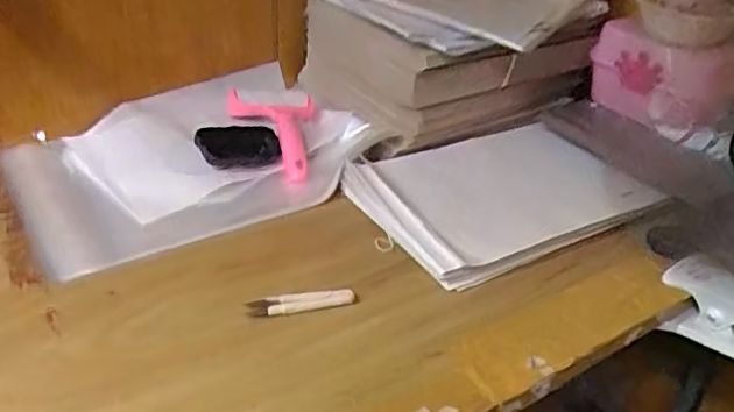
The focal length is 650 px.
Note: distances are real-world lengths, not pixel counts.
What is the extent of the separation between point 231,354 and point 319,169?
0.319 metres

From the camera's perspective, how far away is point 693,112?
2.710 ft

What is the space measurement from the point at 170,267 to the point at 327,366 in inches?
8.07

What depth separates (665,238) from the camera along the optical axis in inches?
30.38

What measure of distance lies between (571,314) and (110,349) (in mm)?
429

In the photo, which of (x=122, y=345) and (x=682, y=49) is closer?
(x=122, y=345)

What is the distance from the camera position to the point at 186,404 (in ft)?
1.679

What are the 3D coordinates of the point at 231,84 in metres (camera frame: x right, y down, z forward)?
(-0.188, -0.168, 0.897)

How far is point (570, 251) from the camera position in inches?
27.98

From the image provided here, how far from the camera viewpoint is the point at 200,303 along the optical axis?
2.001ft

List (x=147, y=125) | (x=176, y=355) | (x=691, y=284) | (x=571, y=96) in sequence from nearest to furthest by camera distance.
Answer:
(x=176, y=355)
(x=691, y=284)
(x=147, y=125)
(x=571, y=96)

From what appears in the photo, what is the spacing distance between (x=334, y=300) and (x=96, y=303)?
0.221 m

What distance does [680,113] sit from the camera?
32.54 inches

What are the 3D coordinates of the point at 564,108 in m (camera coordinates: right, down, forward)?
(0.295, -0.145, 0.970)

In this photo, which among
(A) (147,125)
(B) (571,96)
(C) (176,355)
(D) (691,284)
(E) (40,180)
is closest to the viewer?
(C) (176,355)

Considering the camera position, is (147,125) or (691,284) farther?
(147,125)

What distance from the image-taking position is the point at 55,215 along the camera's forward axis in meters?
0.755

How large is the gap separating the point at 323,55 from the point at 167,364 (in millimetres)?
497

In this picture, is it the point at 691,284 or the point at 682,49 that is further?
the point at 682,49

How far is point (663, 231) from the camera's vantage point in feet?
2.519

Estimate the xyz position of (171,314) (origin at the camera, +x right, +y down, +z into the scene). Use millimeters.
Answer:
(-179, 100, 595)

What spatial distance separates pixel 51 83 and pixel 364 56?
0.409 m

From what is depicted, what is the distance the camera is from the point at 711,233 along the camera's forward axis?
77.4cm
